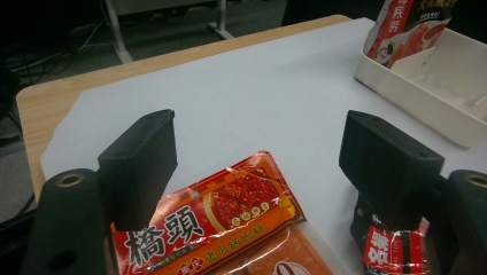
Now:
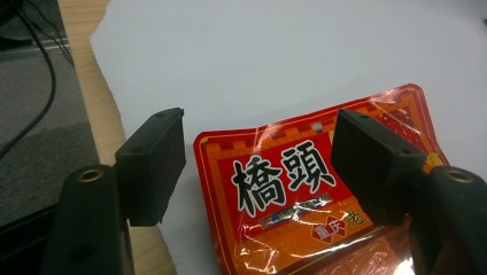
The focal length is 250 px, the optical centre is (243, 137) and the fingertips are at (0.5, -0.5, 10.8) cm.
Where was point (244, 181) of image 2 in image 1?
[136, 243]
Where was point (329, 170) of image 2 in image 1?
[199, 224]
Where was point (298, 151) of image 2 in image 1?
[177, 215]
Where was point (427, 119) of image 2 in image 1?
[279, 173]
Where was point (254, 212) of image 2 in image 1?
[141, 264]
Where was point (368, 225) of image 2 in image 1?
[218, 259]
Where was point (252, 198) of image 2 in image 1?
[140, 254]
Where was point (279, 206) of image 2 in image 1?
[159, 257]
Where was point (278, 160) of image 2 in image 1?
[162, 224]
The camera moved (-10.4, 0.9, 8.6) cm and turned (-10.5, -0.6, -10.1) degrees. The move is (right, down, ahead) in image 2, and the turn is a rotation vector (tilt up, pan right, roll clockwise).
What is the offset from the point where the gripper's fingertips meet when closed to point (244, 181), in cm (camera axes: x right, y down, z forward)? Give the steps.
Same point in image 1: (136, 243)
Lens distortion: small
With the camera's turn undone = (136, 243) rotated by (10.5, 0.6, 10.1) degrees = (132, 174)
Shift in x = 132 - 244 = -112 px
Pixels from centre = 132 - 243 = -111 px
Depth = (focal length * move right - pixels from centre * move ahead) / shift = (250 * (-10.4) - (-111) * 8.6) / (-112) = (-2600 - (-954.6)) / (-112) = -1645.4 / (-112) = 14.7 cm
Right of the camera = (x - centre x) * depth / focal length = (244 - 243) * 14.7 / 250 = 0.1 cm
Down from the camera = (y - centre y) * depth / focal length = (181 - 137) * 14.7 / 250 = 2.6 cm
From the fingertips = (right, down, depth) - fingertips = (0.1, 2.6, 14.7) - (0.5, -0.5, 10.8) = (-0.4, 3.1, 3.9) cm
Is that point where the fingertips would close? no
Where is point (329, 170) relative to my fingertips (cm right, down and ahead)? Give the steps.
Same point in image 1: (199, 224)
Lens distortion: small
With the camera's turn undone = (199, 224) rotated by (10.5, 0.6, 10.1) degrees = (193, 167)
Shift in x = 193 - 329 = -136 px
Pixels from centre = 193 - 243 = -50 px
Depth = (focal length * move right - pixels from centre * move ahead) / shift = (250 * (-10.4) - (-50) * 8.6) / (-136) = (-2600 - (-430)) / (-136) = -2170 / (-136) = 16.0 cm
Right of the camera = (x - centre x) * depth / focal length = (329 - 243) * 16.0 / 250 = 5.5 cm
Down from the camera = (y - centre y) * depth / focal length = (170 - 137) * 16.0 / 250 = 2.1 cm
From the fingertips = (right, down, depth) - fingertips = (5.5, 2.1, 16.0) - (0.5, -0.5, 10.8) = (5.0, 2.6, 5.2) cm
Is that point where the fingertips would close? no
